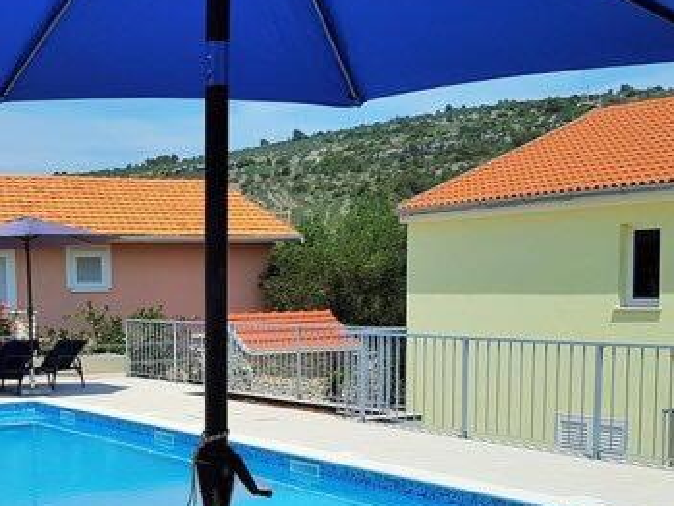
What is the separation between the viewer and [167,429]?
446 inches

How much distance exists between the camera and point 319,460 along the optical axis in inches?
373

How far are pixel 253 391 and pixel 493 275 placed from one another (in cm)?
718

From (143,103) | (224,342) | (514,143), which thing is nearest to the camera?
(224,342)

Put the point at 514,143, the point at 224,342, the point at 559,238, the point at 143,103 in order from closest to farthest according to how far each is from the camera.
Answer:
the point at 224,342 → the point at 143,103 → the point at 559,238 → the point at 514,143

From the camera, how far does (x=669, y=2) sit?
11.7 ft

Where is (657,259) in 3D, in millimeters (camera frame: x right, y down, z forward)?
(5023, 154, 18310)

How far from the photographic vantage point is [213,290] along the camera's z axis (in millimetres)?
2303

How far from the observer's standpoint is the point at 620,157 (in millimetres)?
20007

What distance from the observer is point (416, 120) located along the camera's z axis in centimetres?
5808

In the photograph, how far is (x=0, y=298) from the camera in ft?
74.6

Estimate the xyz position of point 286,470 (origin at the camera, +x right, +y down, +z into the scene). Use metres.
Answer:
(-0.44, 1.94, 9.68)

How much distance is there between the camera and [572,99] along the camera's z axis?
175 feet

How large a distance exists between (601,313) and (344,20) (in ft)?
50.9

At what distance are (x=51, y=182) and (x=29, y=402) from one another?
14.0 m

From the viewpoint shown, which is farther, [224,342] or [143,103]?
[143,103]

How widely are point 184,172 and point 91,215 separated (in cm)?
2340

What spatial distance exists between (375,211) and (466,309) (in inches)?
408

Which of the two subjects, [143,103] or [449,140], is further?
[449,140]

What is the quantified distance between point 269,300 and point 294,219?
73.3 feet

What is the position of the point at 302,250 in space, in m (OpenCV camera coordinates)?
(-0.90, -0.06, 28.01)

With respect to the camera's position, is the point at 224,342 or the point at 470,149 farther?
the point at 470,149

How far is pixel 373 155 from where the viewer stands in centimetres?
5466
